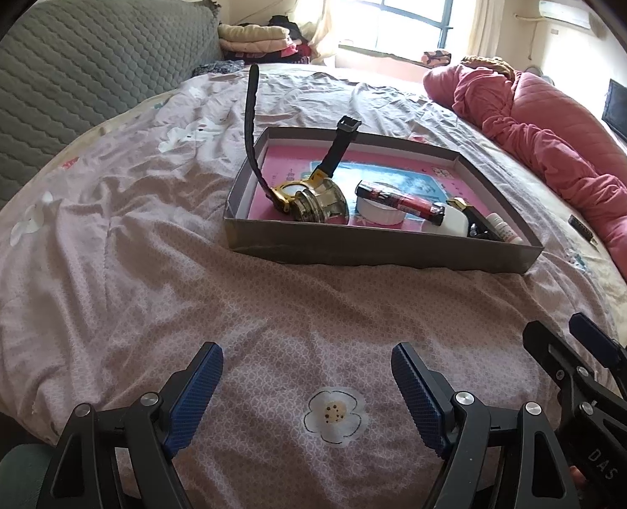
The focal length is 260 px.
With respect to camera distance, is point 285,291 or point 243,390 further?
point 285,291

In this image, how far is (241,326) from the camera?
0.147 metres

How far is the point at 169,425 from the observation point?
0.058 m

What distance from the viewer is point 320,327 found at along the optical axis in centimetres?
15.6

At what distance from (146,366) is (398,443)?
5.99 inches

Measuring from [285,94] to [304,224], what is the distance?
1.889ft

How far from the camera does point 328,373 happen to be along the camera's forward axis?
13.4cm

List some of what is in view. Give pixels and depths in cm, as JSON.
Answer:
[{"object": "pink patterned bedspread", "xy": [145, 257], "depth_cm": 17.6}]

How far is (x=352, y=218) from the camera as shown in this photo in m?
0.232

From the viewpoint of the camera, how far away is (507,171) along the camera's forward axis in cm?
45.6

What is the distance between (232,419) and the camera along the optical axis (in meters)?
0.111

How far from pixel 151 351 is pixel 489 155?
70.6cm

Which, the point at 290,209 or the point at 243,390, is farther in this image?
the point at 290,209

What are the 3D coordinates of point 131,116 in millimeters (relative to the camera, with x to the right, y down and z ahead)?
(-480, -386, 494)

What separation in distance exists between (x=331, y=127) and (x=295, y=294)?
377 millimetres

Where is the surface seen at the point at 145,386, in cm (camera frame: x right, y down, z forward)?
(-9.7, 7.3, 11.1)

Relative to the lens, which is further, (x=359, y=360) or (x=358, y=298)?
(x=358, y=298)

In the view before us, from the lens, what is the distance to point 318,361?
0.457 feet
